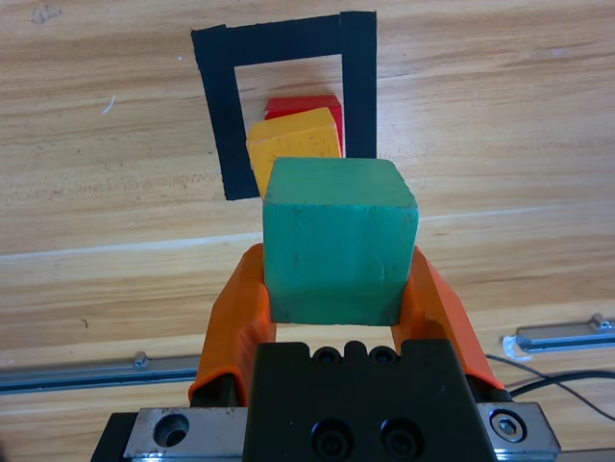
### Could you estimate how far the metal rail is from the camera?
around 12.5 in

### What depth would a depth sensor at the camera report for the rectangular block?
around 6.2 in

### need width of the green cube
around 1.6 in

